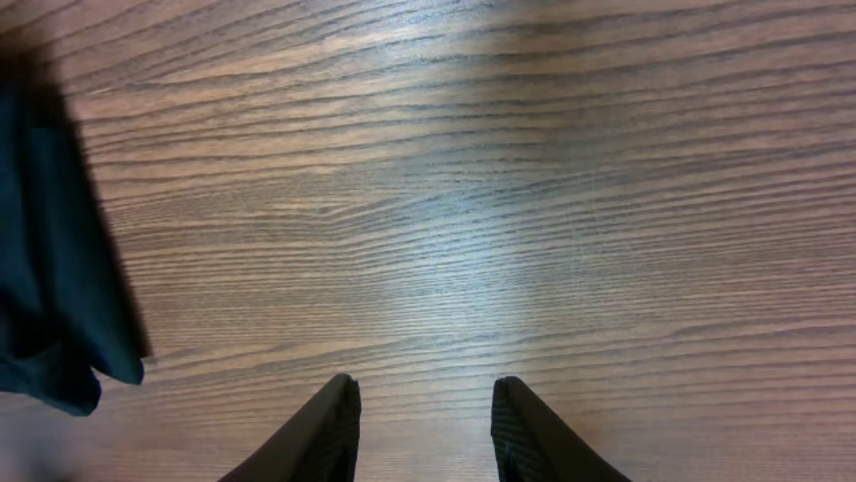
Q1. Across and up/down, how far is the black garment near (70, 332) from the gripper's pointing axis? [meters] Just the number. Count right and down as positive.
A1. -0.222, 0.094

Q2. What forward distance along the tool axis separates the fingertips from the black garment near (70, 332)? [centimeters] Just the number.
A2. 14.7

